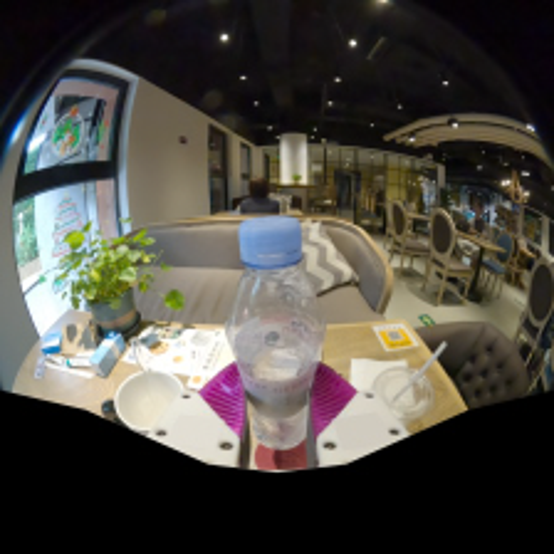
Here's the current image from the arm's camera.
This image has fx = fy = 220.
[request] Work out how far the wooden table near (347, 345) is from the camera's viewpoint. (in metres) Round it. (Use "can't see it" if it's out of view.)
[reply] 0.4 m.
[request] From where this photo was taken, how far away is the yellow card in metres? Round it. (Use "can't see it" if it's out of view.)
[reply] 0.5 m.
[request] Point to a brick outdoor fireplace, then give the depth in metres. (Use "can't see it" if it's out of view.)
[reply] can't see it
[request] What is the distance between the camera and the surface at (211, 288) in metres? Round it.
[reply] 1.2 m.
